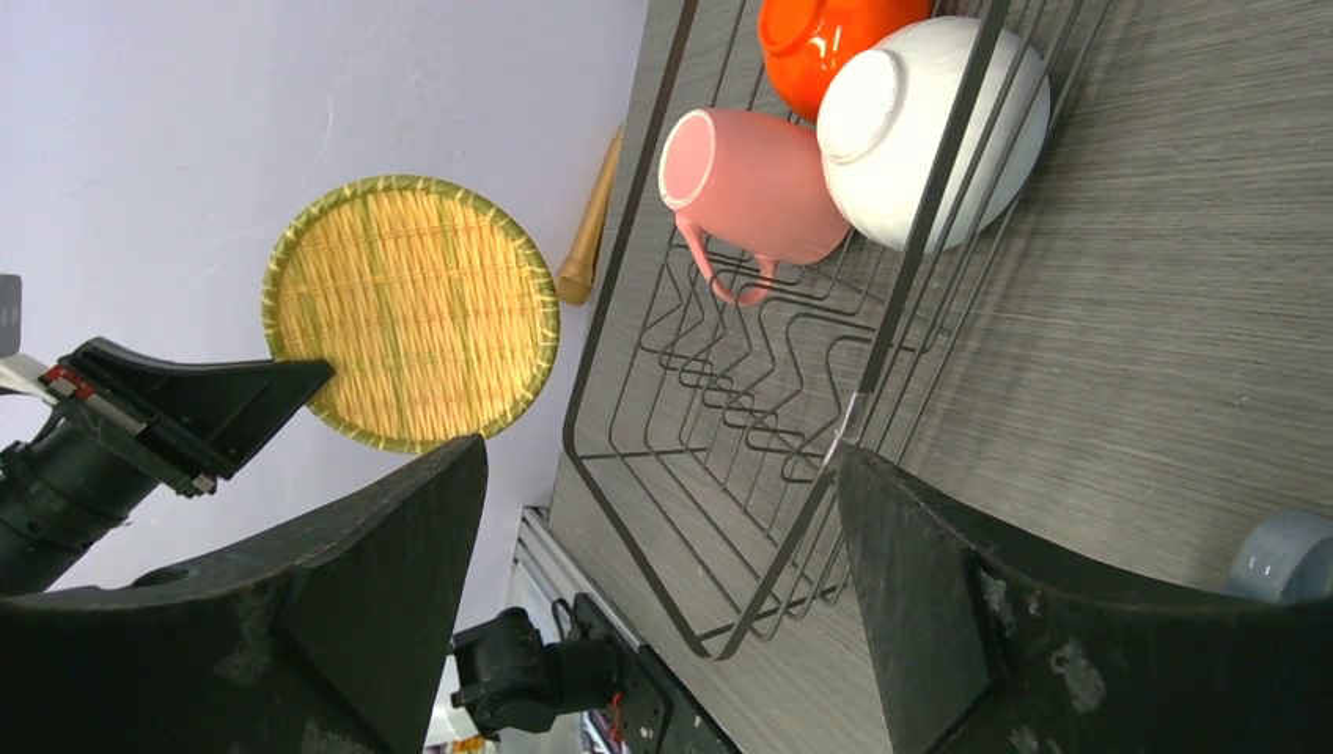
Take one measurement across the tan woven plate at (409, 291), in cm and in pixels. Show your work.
Actual size ≈ 17.6 cm
Edges: (269, 345), (551, 278)
Apparent size = √((551 - 269)² + (345 - 278)²) = 290 px
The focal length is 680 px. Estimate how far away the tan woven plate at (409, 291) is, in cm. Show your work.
Depth = focal length · actual size / apparent size = 680 · 17.6 / 290 = 41.3 cm
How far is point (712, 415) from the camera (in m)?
0.56
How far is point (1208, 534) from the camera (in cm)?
26.3
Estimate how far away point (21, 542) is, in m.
0.34
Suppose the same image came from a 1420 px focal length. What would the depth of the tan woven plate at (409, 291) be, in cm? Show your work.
Depth = focal length · actual size / apparent size = 1420 · 17.6 / 290 = 86.2 cm
